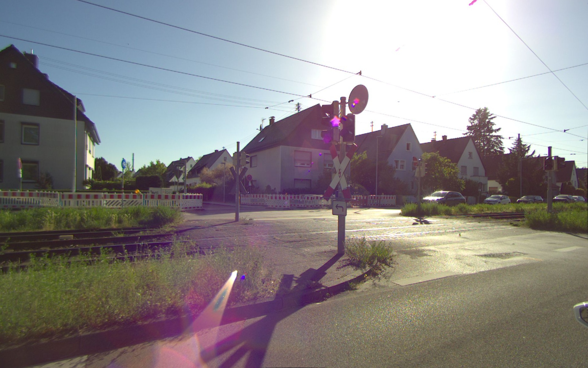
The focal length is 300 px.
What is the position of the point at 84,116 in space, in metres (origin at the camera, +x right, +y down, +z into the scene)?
(-17.21, -5.43, 24.46)

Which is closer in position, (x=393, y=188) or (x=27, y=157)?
(x=27, y=157)

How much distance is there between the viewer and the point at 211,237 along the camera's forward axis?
26.1 feet

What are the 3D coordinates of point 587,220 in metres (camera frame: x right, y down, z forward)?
(11.76, 1.32, 12.16)

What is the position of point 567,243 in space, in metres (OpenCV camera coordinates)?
(7.55, 1.55, 8.41)

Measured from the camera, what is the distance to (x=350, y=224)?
11.4 meters

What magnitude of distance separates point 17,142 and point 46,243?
21.1 m

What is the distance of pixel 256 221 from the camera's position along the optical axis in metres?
12.3

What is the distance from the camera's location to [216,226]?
1059 centimetres

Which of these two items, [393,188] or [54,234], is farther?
[393,188]

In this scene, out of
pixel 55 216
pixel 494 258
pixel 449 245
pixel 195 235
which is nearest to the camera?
pixel 494 258

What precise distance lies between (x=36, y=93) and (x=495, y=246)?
3062 cm

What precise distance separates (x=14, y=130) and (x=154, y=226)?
66.3ft

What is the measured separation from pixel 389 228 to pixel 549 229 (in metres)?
6.52

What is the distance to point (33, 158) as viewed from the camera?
2275 cm

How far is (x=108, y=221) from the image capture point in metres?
10.7

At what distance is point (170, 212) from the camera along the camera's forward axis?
1190 centimetres

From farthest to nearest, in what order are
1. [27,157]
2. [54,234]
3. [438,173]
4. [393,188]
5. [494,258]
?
[438,173] > [393,188] > [27,157] > [54,234] > [494,258]

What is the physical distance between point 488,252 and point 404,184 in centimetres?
3145

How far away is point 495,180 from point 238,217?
6109 cm

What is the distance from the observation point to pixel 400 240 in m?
8.20

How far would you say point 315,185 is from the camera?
34.4 meters

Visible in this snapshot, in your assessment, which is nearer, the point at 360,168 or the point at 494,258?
the point at 494,258
